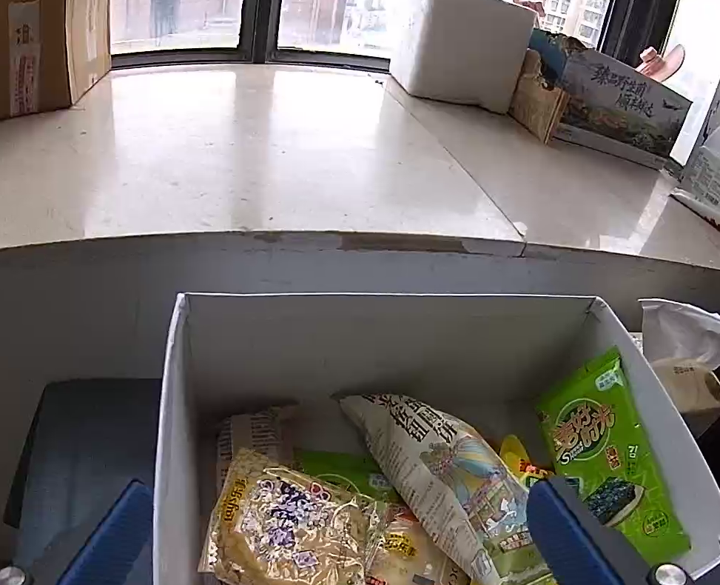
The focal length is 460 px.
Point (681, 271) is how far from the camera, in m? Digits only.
0.391
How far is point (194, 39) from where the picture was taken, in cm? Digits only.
66.1
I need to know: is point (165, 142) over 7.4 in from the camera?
Yes.
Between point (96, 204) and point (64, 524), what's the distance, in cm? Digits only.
21.9
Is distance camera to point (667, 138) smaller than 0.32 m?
No.
